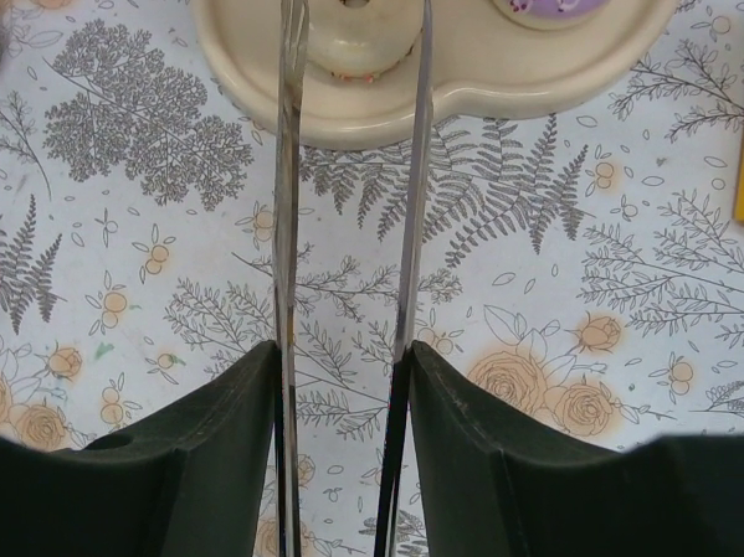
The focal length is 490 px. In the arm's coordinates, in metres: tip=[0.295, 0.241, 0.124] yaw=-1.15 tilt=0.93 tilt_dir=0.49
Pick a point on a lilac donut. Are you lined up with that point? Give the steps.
Lilac donut: at (533, 6)
Going straight down, the gripper lands at: (362, 339)
Error right in the picture: about 0.081 m
Error up in the picture: about 0.156 m
Picture right, in the arm's axes = (cos(yaw), sin(yaw)) = (cos(-1.15), sin(-1.15)) = (0.408, -0.913)
Picture up, in the arm's axes = (-sin(yaw), cos(yaw)) = (0.913, 0.408)
Move = error right * picture right + error up * picture up = 0.081 * (0.408, -0.913) + 0.156 * (0.913, 0.408) = (0.175, -0.010) m
Target = tip + move = (0.295, 0.241) + (0.175, -0.010) = (0.470, 0.231) m
Distance to move = sqrt(0.175^2 + (-0.010)^2) = 0.175 m
Lined up (within 0.02 m)? 0.175 >= 0.02, so no
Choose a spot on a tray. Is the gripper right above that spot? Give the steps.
Tray: at (499, 68)
Going straight down, the gripper lands at: (362, 339)
Error right in the picture: about 0.070 m
Error up in the picture: about 0.137 m
Picture right, in the arm's axes = (cos(yaw), sin(yaw)) = (cos(-1.15), sin(-1.15)) = (0.408, -0.913)
Picture up, in the arm's axes = (-sin(yaw), cos(yaw)) = (0.913, 0.408)
Move = error right * picture right + error up * picture up = 0.070 * (0.408, -0.913) + 0.137 * (0.913, 0.408) = (0.154, -0.008) m
Target = tip + move = (0.295, 0.241) + (0.154, -0.008) = (0.449, 0.233) m
Distance to move = sqrt(0.154^2 + (-0.008)^2) = 0.154 m
Lined up (within 0.02 m)? 0.154 >= 0.02, so no
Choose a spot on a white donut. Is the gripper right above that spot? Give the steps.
White donut: at (355, 42)
Going straight down, the gripper lands at: (362, 339)
Error right in the picture: about -0.002 m
Error up in the picture: about 0.141 m
Picture right, in the arm's axes = (cos(yaw), sin(yaw)) = (cos(-1.15), sin(-1.15)) = (0.408, -0.913)
Picture up, in the arm's axes = (-sin(yaw), cos(yaw)) = (0.913, 0.408)
Move = error right * picture right + error up * picture up = -0.002 * (0.408, -0.913) + 0.141 * (0.913, 0.408) = (0.128, 0.059) m
Target = tip + move = (0.295, 0.241) + (0.128, 0.059) = (0.423, 0.300) m
Distance to move = sqrt(0.128^2 + 0.059^2) = 0.141 m
Lined up (within 0.02 m)? 0.141 >= 0.02, so no
